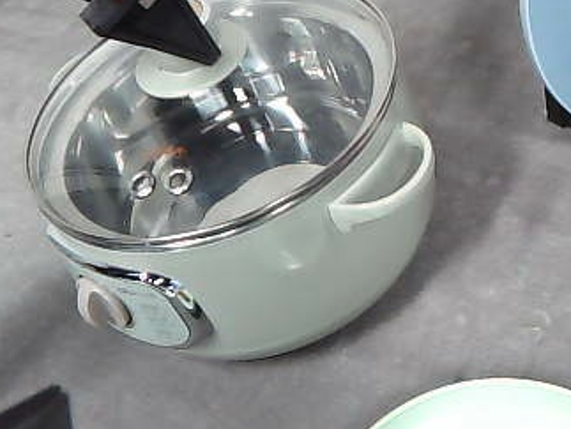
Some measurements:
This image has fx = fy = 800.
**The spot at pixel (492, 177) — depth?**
It's about 0.570 m away.

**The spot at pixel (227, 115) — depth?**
It's about 0.603 m away.

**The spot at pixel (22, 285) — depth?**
It's about 0.647 m away.

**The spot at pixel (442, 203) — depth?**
It's about 0.570 m away.

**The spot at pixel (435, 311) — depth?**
It's about 0.511 m away.

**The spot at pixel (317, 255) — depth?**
It's about 0.450 m away.

